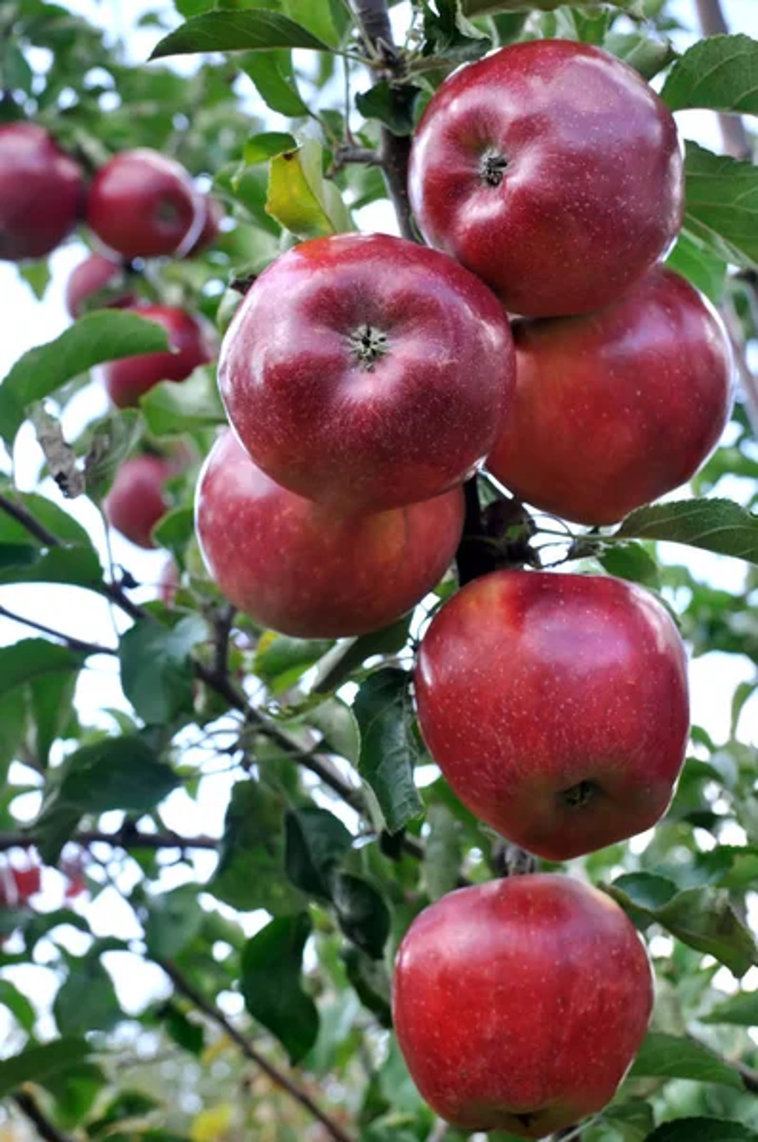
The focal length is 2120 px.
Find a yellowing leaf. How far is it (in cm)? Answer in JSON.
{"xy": [305, 195], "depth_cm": 60.4}
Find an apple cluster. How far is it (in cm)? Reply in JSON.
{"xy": [387, 520], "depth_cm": 60.6}
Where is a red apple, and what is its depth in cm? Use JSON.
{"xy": [368, 372], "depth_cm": 55.2}
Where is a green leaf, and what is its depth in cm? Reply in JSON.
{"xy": [237, 35], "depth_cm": 62.7}
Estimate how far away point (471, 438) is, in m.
0.56
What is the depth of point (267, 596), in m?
0.62
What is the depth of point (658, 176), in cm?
58.9
